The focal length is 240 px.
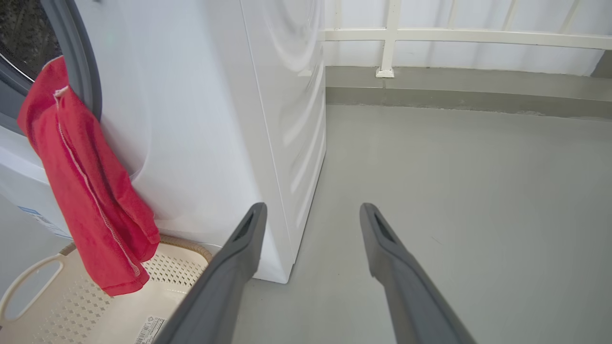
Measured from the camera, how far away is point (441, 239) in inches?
20.40

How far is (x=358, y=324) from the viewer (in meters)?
0.41

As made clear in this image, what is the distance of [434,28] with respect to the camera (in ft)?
2.89

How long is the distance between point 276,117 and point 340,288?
1.132 feet

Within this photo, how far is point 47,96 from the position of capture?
338 mm

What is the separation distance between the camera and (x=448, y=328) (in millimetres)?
55

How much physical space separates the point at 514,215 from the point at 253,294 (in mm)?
626

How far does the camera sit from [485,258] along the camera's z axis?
47.8 cm

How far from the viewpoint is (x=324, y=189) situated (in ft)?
2.15

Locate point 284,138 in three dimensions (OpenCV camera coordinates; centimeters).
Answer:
(-2.9, -7.6, 32.8)

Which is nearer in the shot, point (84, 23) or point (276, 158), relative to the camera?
point (84, 23)

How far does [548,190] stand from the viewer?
589mm

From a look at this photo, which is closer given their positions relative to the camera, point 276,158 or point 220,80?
point 220,80

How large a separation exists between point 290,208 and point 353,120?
2.104 ft

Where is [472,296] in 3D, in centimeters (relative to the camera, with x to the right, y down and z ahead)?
(31.2, 19.4, 42.8)

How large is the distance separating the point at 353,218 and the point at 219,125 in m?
0.44

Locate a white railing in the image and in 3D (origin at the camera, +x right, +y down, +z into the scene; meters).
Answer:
[392, 35], at (0.347, -0.626, 0.917)

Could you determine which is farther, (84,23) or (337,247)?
(337,247)
